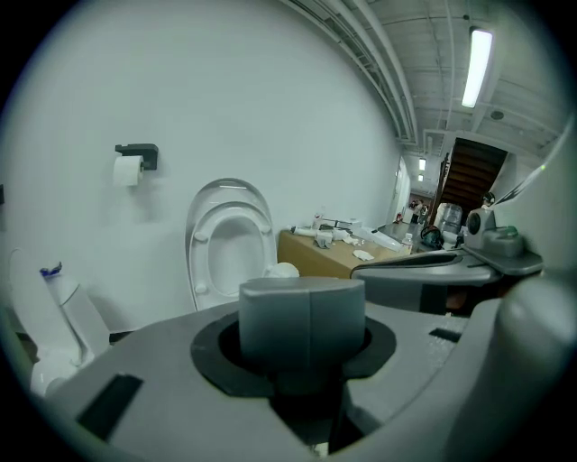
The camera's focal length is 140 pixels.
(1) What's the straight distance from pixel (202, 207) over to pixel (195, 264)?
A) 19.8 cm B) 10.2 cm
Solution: A) 19.8 cm
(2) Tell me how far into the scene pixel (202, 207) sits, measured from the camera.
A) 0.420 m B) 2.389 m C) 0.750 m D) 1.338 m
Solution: A) 0.420 m
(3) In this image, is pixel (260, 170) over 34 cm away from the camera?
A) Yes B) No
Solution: A) Yes
